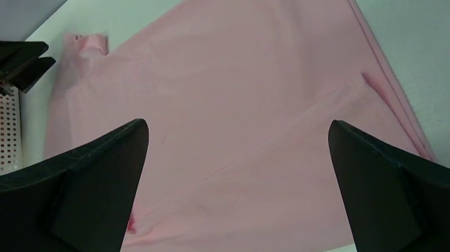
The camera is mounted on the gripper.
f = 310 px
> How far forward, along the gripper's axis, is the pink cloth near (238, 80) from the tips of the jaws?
roughly 16 cm
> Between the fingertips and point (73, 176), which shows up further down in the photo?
point (73, 176)
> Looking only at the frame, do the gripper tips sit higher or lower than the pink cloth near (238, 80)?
lower
